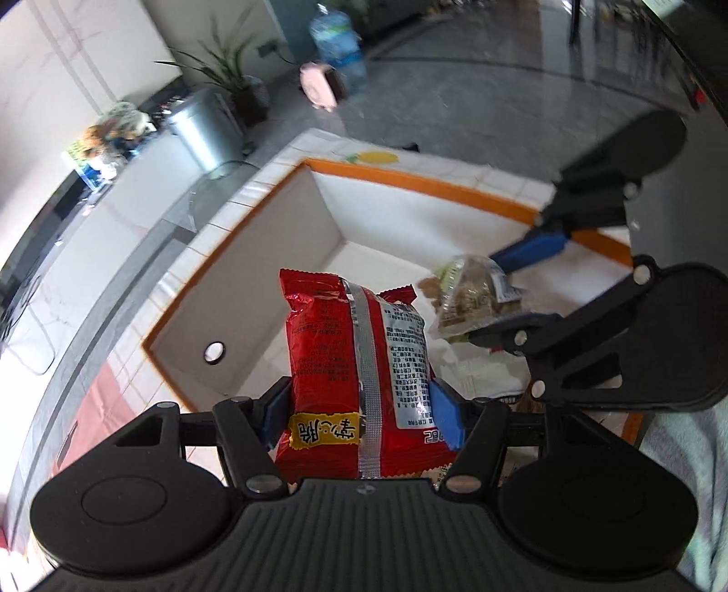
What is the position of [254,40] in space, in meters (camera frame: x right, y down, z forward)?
(-0.694, -1.649, 1.563)

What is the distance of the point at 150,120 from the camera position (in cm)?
125.9

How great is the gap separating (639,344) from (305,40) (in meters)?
2.609

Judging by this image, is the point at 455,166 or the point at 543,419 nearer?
the point at 543,419

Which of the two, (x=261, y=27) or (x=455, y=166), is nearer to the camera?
(x=455, y=166)

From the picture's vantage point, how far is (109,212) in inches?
45.64

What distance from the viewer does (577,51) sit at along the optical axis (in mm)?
1445

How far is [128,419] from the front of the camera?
1.005 ft

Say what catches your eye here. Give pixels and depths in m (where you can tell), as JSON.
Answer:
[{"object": "clear bag", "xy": [468, 291]}, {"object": "box", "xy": [327, 214], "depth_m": 0.333}, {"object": "red snack bag", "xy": [355, 346], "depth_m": 0.141}]

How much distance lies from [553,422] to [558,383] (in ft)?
0.067

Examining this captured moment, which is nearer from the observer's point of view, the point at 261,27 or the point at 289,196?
the point at 289,196

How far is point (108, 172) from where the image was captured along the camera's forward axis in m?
1.166

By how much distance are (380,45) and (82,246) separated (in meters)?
2.332

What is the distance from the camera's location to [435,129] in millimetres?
1153

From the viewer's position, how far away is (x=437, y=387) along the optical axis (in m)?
0.132

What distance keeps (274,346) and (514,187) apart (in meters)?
0.305

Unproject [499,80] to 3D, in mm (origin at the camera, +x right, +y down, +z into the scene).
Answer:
(656, -1091, 1298)

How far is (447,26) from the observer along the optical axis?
2024 millimetres
